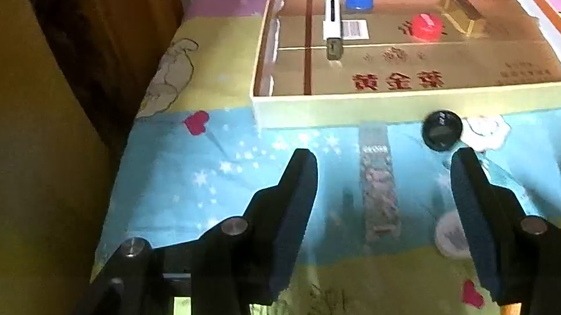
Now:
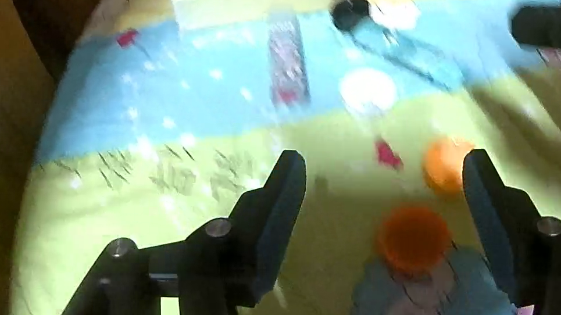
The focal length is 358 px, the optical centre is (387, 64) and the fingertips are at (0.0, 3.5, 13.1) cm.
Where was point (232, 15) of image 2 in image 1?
[317, 119]
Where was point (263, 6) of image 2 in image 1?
[352, 115]
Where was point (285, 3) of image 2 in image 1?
[375, 115]
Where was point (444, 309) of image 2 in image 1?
out of view
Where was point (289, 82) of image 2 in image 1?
[383, 218]
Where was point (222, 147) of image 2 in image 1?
[316, 278]
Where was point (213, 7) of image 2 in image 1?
[297, 110]
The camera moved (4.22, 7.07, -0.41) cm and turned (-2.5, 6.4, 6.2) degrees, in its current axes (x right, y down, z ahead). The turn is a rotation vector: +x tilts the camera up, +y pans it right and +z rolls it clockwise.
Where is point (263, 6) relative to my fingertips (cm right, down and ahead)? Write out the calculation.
Same point in image 1: (352, 115)
Lens distortion: small
Corrected for the turn = (352, 115) rotated by (2.5, -6.4, -6.2) degrees = (316, 106)
Parallax in y = 106 - 6 = 100 px
Pixels from centre = 106 - 64 = 42 px
Depth = (focal length · move down - pixels from centre · move ahead) / parallax = (358 · 7.07 - 42 · (-0.41)) / 100 = (2531.06 - (-17.22)) / 100 = 2548.28 / 100 = 25.5 cm
Right of the camera ≈ -9.3 cm
Down from the camera ≈ -4.4 cm
Offset = (right, down, depth) - fingertips = (-9.3, -4.4, 25.5) - (0.0, 3.5, 13.1) = (-9.3, -7.9, 12.4) cm
Between the fingers? no
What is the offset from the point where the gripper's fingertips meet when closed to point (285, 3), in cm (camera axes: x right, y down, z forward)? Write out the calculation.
Same point in image 1: (375, 115)
Lens distortion: small
Corrected for the turn = (375, 115) rotated by (2.5, -6.4, -6.2) degrees = (340, 103)
Parallax in y = 103 - 3 = 100 px
Pixels from centre = 103 - 64 = 39 px
Depth = (focal length · move down - pixels from centre · move ahead) / parallax = (358 · 7.07 - 39 · (-0.41)) / 100 = (2531.06 - (-15.99)) / 100 = 2547.05 / 100 = 25.5 cm
Right of the camera ≈ -7.6 cm
Down from the camera ≈ -4.5 cm
Offset = (right, down, depth) - fingertips = (-7.6, -4.5, 25.5) - (0.0, 3.5, 13.1) = (-7.6, -8.0, 12.4) cm
Between the fingers? no
